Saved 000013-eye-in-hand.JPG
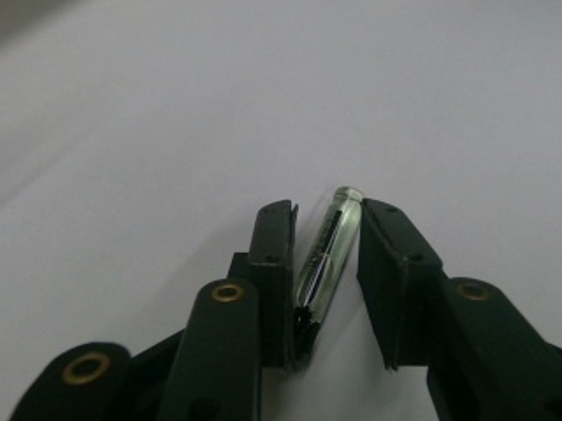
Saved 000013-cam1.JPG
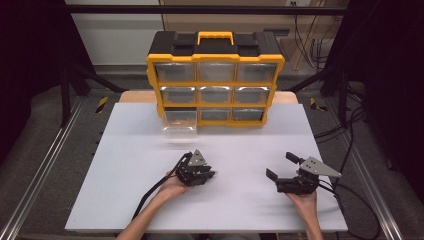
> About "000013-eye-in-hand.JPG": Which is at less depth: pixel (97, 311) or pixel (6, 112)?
Pixel (97, 311)
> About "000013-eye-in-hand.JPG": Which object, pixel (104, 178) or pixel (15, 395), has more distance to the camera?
Pixel (104, 178)
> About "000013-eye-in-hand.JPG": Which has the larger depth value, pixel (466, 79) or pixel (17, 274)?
Pixel (466, 79)
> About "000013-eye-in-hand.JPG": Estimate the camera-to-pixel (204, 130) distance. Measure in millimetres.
About 138 millimeters
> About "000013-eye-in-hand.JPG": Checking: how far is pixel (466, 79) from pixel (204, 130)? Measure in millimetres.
About 108 millimeters
